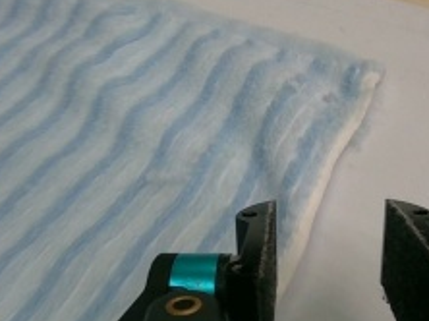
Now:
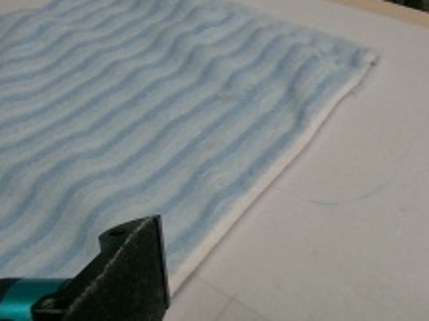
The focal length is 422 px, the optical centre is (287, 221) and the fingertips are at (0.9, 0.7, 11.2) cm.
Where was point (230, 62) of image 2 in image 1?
[161, 109]
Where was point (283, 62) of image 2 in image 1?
[240, 99]
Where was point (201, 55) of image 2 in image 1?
[114, 99]
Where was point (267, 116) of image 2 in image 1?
[230, 211]
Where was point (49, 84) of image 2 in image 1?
out of view
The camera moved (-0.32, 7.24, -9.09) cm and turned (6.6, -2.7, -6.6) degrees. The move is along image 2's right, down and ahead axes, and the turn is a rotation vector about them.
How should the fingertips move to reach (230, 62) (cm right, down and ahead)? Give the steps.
Match in image 1: (161, 109)
Lens distortion: small
Without the rotation = (161, 109) rotated by (-6.6, 2.7, 6.6) degrees = (196, 149)
Shift in y = 149 - 62 = 87 px
Pixels from centre = 149 - 221 = -72 px
Depth = (focal length * move down - pixels from centre * move ahead) / shift = (422 * 7.24 - (-72) * (-9.09)) / 87 = (3055.28 - 654.48) / 87 = 2400.8 / 87 = 27.6 cm
Right of the camera = (x - centre x) * depth / focal length = (230 - 287) * 27.6 / 422 = -3.7 cm
Down from the camera = (y - centre y) * depth / focal length = (62 - 221) * 27.6 / 422 = -10.4 cm
From the fingertips = (right, down, depth) - fingertips = (-3.7, -10.4, 27.6) - (0.9, 0.7, 11.2) = (-4.6, -11.1, 16.4) cm
Between the fingers? no
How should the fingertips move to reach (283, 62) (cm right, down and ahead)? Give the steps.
Match in image 1: (240, 99)
Lens distortion: small
Without the rotation = (240, 99) rotated by (-6.6, 2.7, 6.6) degrees = (272, 147)
Shift in y = 147 - 62 = 85 px
Pixels from centre = 147 - 221 = -74 px
Depth = (focal length * move down - pixels from centre * move ahead) / shift = (422 * 7.24 - (-74) * (-9.09)) / 85 = (3055.28 - 672.66) / 85 = 2382.62 / 85 = 28.0 cm
Right of the camera = (x - centre x) * depth / focal length = (283 - 287) * 28.0 / 422 = -0.3 cm
Down from the camera = (y - centre y) * depth / focal length = (62 - 221) * 28.0 / 422 = -10.5 cm
From the fingertips = (right, down, depth) - fingertips = (-0.3, -10.5, 28.0) - (0.9, 0.7, 11.2) = (-1.2, -11.2, 16.8) cm
Between the fingers? no
